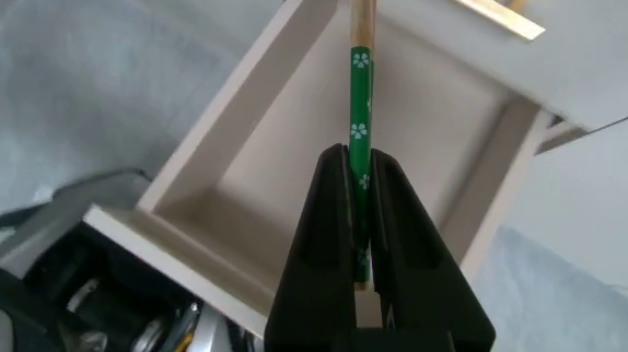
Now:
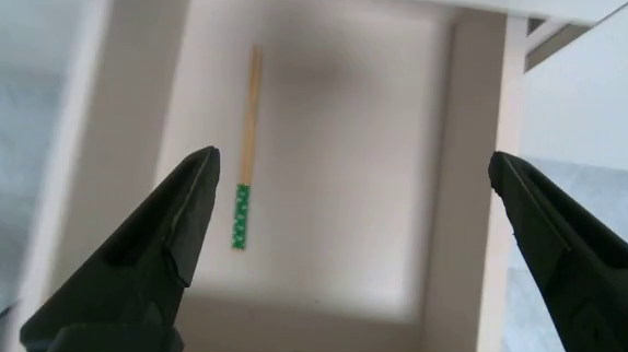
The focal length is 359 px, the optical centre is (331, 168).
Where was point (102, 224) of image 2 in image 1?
[233, 124]
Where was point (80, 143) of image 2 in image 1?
[253, 67]
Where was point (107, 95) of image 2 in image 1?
[277, 46]
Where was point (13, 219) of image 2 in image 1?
[115, 110]
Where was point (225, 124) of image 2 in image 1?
[325, 99]
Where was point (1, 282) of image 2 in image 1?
[86, 152]
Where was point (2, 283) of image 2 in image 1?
[86, 154]
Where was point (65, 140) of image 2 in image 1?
[247, 61]
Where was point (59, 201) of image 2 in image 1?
[228, 95]
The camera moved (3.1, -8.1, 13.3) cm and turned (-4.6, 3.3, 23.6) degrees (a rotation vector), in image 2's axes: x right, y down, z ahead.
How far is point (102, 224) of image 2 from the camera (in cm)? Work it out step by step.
In image 1: (233, 124)
Lens distortion: small
Without the rotation = (233, 124) rotated by (4.6, -3.3, -23.6) degrees = (194, 143)
Parallax in x = 194 - 102 = 92 px
Pixels from centre = 194 - 331 = -137 px
Depth = (focal length × move right - pixels from centre × move ahead) / parallax = (359 × 3.1 - (-137) × 13.3) / 92 = (1112.9 - (-1822.1)) / 92 = 2935 / 92 = 31.9 cm
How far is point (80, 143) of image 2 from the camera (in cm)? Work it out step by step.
In image 1: (253, 67)
Lens distortion: small
Without the rotation = (253, 67) rotated by (4.6, -3.3, -23.6) degrees = (188, 80)
Parallax in x = 188 - 80 = 108 px
Pixels from centre = 188 - 331 = -143 px
Depth = (focal length × move right - pixels from centre × move ahead) / parallax = (359 × 3.1 - (-143) × 13.3) / 108 = (1112.9 - (-1901.9)) / 108 = 3014.8 / 108 = 27.9 cm
